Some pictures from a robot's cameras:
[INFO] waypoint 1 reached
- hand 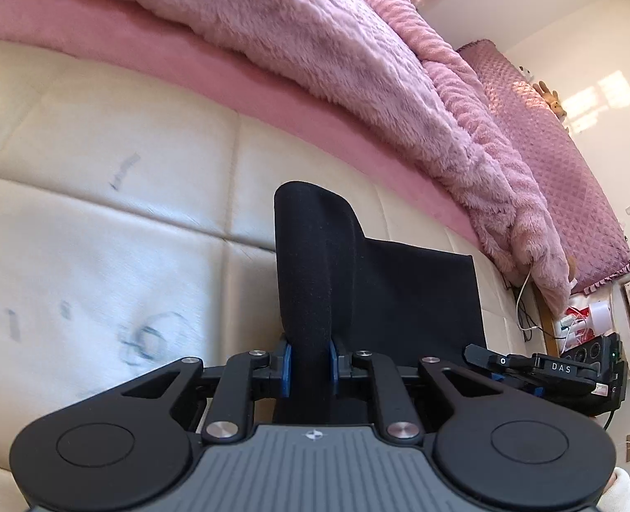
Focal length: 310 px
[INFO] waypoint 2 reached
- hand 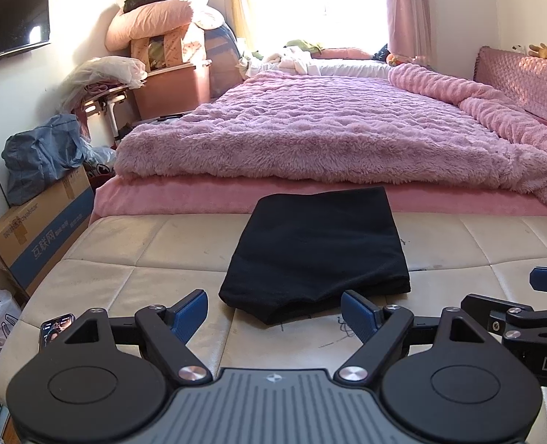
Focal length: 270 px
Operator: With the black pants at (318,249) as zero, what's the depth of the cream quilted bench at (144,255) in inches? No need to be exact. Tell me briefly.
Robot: About 3 in further away.
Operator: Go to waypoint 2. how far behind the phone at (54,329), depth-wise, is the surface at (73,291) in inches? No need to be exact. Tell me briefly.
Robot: It's 3 in farther away.
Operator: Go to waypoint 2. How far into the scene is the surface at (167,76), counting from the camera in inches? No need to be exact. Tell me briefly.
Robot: Somewhere near 63 in.
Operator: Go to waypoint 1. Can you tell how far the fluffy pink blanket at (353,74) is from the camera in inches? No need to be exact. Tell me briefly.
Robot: Close to 14 in.
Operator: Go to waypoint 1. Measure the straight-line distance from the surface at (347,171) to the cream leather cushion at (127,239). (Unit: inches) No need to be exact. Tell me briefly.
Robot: About 11 in, straight-line.
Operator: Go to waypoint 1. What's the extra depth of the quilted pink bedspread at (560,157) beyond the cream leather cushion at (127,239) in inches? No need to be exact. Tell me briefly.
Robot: Just about 41 in.
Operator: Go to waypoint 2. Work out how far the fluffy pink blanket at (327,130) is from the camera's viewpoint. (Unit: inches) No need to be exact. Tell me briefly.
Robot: Somewhere near 21 in.
